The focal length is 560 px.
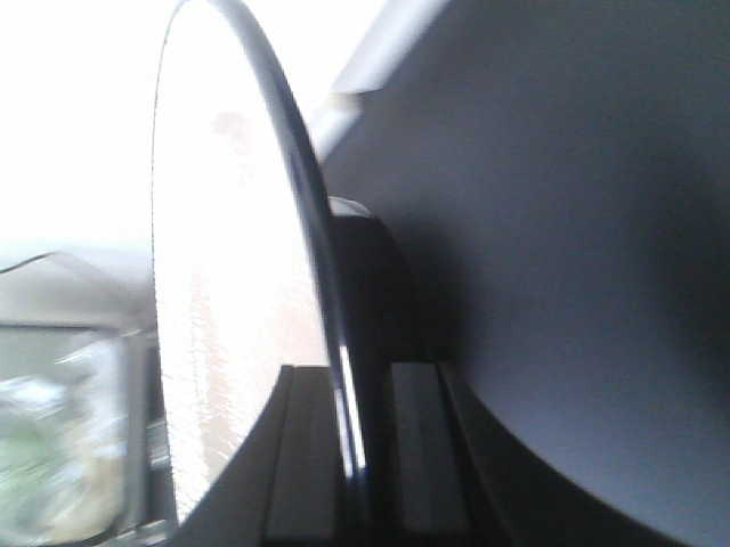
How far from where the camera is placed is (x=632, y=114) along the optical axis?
0.793 feet

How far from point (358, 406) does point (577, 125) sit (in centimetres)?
22.1

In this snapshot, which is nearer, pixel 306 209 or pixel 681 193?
pixel 306 209

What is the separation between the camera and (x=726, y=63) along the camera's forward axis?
0.21 m

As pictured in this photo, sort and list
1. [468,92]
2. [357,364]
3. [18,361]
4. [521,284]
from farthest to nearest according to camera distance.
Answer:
[18,361] > [468,92] > [521,284] > [357,364]

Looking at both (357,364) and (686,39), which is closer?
(357,364)

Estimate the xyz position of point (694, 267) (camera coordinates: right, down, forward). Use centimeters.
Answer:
(12.4, 0.3, 21.4)

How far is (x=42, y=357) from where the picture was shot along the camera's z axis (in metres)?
1.05

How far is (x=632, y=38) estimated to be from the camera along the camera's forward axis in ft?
0.80

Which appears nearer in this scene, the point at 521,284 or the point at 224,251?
the point at 224,251

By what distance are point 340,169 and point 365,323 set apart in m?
0.39

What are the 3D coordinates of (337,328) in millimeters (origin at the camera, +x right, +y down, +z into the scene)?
(-5, 12, 99)

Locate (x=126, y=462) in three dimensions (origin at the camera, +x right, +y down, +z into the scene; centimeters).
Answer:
(-43.4, 36.7, 102.6)

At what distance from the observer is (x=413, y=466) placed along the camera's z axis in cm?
7.9

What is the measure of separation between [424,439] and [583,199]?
0.674 feet

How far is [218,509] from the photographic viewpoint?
0.07m

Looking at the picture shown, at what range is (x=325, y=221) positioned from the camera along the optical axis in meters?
0.11

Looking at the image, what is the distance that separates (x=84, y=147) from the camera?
2.278 ft

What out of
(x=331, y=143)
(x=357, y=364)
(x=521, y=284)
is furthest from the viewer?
(x=331, y=143)

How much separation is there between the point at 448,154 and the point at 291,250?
0.606ft

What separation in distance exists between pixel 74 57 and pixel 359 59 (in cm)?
31.7

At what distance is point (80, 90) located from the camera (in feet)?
1.96
